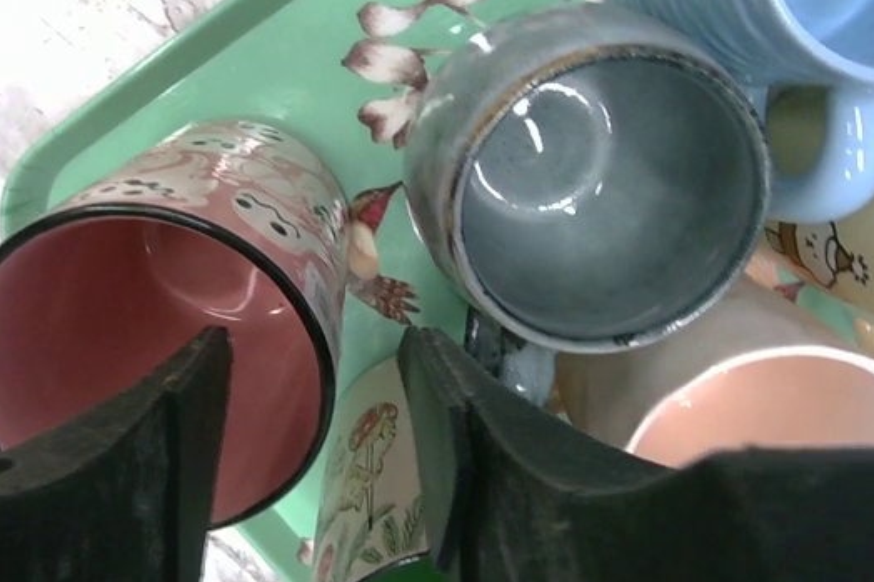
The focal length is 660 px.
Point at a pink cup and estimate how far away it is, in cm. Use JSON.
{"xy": [217, 229], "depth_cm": 13.5}
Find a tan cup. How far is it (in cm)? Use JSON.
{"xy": [724, 402], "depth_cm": 25.7}
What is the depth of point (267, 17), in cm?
23.1
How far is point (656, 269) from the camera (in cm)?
19.9
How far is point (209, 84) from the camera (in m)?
0.24
